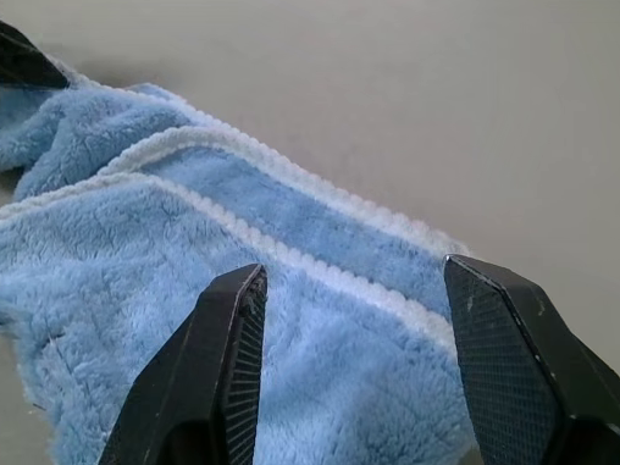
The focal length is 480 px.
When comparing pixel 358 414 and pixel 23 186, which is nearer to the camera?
pixel 358 414

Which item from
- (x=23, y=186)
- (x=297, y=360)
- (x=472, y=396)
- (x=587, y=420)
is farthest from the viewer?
(x=23, y=186)

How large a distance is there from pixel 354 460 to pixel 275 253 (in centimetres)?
7.4

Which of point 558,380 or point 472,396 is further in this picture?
point 472,396

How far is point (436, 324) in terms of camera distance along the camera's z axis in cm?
12.3

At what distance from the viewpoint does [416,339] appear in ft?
0.39

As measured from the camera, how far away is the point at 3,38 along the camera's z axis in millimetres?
206

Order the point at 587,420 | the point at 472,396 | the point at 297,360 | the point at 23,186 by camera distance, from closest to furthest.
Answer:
the point at 587,420, the point at 472,396, the point at 297,360, the point at 23,186

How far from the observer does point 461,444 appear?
10.5 cm

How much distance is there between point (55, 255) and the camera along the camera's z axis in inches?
6.08

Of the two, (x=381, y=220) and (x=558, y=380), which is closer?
(x=558, y=380)

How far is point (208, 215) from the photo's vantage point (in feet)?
0.56

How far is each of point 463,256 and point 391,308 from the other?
3.1 centimetres

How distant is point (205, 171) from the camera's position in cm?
18.2

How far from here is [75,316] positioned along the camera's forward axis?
0.456 ft

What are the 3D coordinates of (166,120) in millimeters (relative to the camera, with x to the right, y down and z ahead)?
(-58, -45, 195)

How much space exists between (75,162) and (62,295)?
63mm

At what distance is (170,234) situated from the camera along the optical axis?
165 mm

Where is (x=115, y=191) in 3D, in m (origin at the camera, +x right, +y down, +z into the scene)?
(-0.069, -0.015, 0.172)

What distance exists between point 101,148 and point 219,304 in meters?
0.13

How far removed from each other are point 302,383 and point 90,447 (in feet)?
0.18

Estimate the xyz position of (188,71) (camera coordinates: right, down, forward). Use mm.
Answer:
(-68, -90, 270)

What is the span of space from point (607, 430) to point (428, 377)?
57mm
